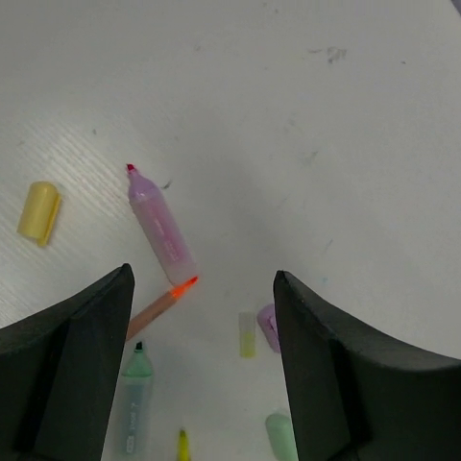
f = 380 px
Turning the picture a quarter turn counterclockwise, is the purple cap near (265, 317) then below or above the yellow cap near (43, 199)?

above

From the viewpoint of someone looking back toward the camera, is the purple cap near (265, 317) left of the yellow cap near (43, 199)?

yes

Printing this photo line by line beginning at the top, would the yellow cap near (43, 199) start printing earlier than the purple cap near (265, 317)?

yes

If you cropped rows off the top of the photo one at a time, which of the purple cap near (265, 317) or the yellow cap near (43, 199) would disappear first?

the yellow cap

